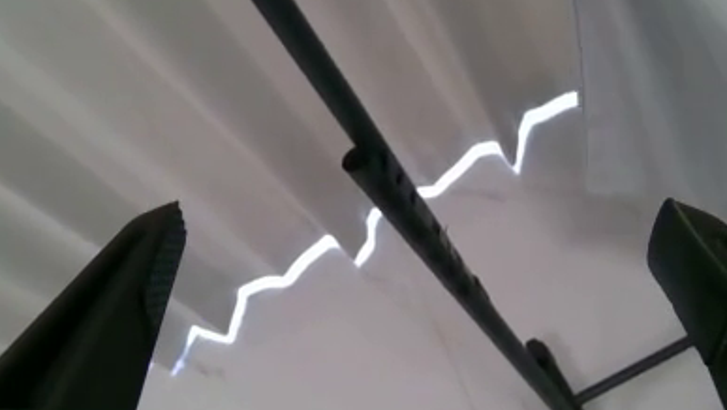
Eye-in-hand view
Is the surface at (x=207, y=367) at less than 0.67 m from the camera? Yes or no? no
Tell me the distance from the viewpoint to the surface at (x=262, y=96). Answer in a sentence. Relative to the camera, the surface at (x=262, y=96) sits at a depth of 1.20 m.
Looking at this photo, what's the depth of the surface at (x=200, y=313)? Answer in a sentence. In this image, the depth of the surface at (x=200, y=313) is roughly 1.46 m.
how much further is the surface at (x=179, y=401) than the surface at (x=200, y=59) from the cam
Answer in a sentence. Behind the surface at (x=200, y=59), at a greater camera distance, sits the surface at (x=179, y=401), by 0.34 m.
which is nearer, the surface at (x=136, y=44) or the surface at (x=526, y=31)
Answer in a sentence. Between the surface at (x=136, y=44) and the surface at (x=526, y=31), the one closer to the camera is the surface at (x=136, y=44).
